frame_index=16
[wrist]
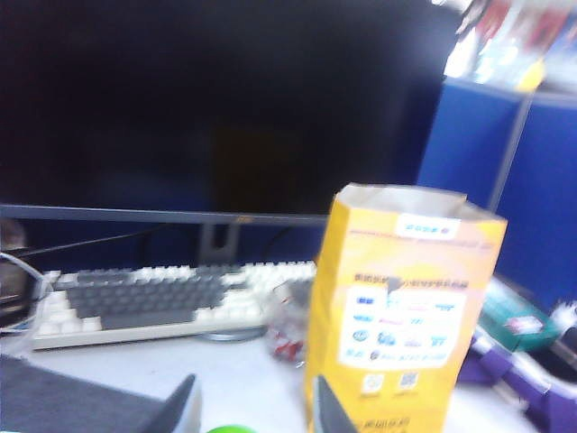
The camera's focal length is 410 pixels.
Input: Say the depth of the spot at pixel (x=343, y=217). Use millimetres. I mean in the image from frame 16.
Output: 380
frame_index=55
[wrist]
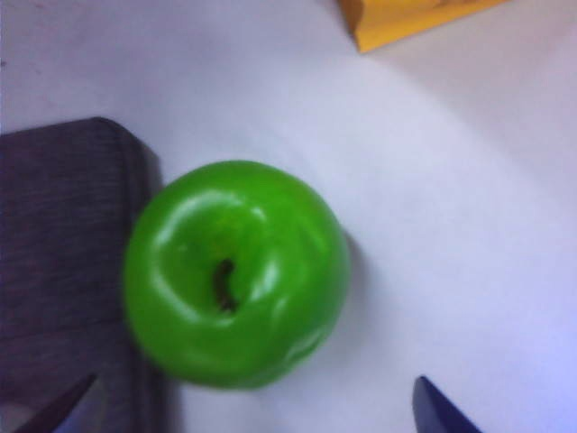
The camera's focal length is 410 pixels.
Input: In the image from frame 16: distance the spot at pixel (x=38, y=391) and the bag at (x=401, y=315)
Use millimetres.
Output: 376
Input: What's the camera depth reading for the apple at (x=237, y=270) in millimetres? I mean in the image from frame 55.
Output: 124
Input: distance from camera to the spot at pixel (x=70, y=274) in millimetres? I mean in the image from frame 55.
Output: 176
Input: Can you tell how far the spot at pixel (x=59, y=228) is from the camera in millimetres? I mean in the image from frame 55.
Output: 181
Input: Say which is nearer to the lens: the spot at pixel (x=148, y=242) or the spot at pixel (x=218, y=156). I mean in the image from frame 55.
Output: spot at pixel (x=148, y=242)
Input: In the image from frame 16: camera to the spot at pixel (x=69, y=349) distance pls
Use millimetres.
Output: 524
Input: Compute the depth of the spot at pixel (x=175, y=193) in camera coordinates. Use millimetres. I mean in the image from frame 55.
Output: 132
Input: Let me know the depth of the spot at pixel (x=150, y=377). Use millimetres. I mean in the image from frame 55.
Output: 173
